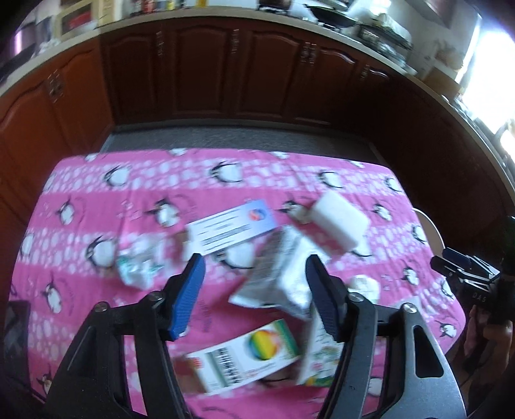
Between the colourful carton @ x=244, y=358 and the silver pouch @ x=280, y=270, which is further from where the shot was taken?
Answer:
The silver pouch.
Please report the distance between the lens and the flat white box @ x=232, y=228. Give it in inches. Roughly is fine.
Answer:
About 10 in.
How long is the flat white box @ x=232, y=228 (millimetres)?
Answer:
About 112 mm.
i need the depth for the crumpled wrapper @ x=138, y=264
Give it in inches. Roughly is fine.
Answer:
About 7 in.
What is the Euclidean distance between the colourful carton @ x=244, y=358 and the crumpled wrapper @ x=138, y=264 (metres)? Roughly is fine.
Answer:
About 0.15 m.
